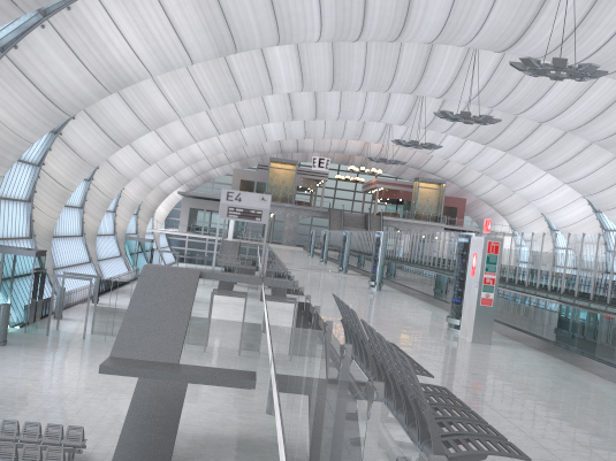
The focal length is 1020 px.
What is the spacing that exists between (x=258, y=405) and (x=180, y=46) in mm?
17335

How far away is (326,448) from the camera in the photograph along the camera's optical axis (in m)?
4.03

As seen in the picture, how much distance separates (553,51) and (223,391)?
23150 millimetres

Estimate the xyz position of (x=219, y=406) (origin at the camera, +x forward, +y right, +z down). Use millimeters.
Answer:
(36868, -3129, 6289)

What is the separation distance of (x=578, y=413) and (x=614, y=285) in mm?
8714

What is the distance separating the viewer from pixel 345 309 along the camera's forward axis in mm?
9270

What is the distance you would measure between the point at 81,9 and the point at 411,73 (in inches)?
1055

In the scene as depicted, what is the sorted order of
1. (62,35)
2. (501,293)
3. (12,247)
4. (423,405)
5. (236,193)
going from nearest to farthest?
(423,405)
(501,293)
(236,193)
(62,35)
(12,247)

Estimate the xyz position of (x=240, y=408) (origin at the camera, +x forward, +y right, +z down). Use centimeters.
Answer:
(3684, -240, 638)

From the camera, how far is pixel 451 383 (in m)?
11.4

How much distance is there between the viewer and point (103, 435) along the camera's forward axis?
30.1 m

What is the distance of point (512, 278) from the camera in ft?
84.5

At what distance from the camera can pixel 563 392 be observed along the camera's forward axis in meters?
11.7

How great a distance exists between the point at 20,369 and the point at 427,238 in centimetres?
1642

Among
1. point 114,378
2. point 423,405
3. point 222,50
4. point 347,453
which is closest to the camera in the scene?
point 347,453

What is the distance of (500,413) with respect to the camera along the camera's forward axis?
962 centimetres

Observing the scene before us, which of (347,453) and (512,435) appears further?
(512,435)

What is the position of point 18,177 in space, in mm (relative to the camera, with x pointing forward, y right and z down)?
(59629, -16248, -2989)

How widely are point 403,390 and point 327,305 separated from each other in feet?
53.6

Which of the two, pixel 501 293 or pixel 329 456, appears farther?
pixel 501 293

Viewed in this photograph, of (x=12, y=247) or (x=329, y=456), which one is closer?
(x=329, y=456)

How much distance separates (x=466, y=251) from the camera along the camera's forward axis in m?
18.8

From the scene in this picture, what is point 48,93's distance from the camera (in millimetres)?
45714
